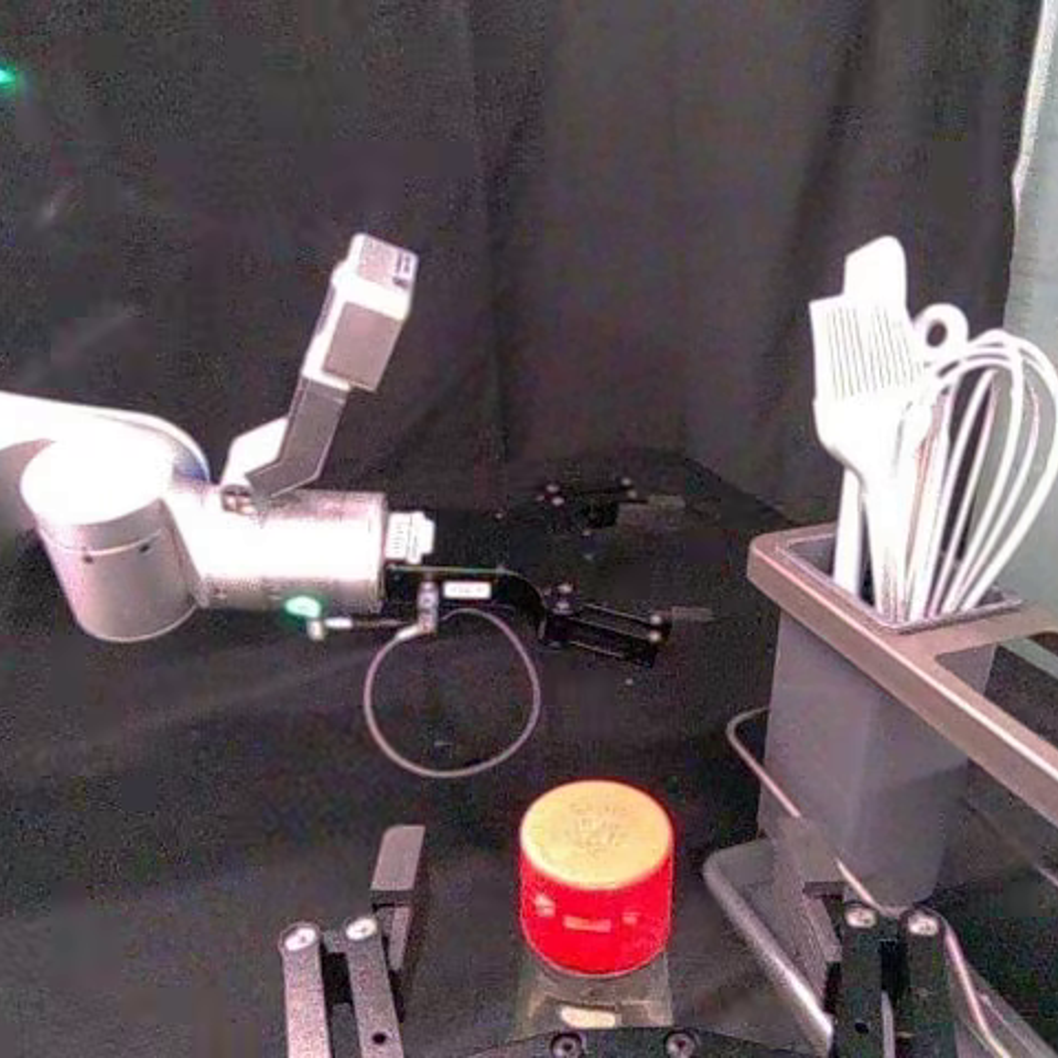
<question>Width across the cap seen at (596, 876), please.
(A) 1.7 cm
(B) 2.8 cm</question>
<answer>(B) 2.8 cm</answer>
